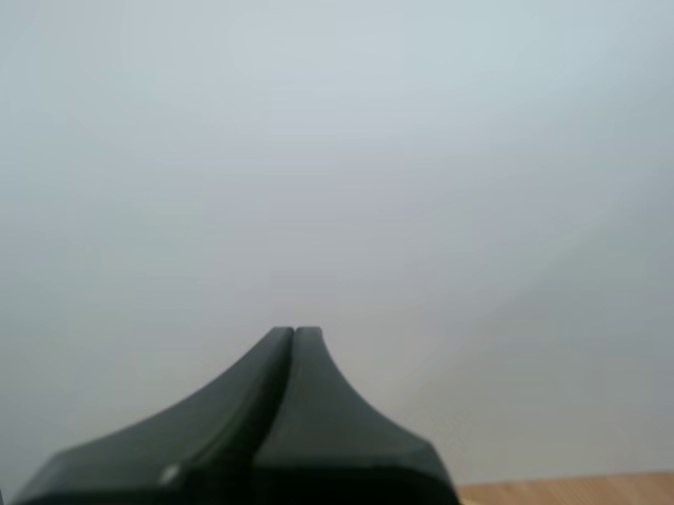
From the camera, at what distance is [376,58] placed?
0.477m

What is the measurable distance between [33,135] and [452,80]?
49.5cm

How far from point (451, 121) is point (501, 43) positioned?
0.107 meters

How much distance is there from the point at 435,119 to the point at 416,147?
40mm

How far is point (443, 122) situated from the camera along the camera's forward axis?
1.592 ft

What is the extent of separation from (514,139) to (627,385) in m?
0.350

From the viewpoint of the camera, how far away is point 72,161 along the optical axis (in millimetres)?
483

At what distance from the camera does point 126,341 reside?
516mm

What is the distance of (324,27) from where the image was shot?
470mm

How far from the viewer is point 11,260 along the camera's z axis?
0.497 meters

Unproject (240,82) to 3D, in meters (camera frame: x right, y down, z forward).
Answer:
(-0.121, -0.197, 0.475)

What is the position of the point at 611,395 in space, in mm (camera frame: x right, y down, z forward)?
(346, 187, 525)

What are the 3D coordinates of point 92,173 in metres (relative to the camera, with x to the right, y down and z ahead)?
(-0.302, -0.094, 0.485)

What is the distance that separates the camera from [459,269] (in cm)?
50.7

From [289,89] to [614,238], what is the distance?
1.429 ft

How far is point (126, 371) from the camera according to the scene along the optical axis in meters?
0.521

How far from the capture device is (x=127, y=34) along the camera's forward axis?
46.0cm

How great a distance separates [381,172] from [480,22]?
0.208 metres
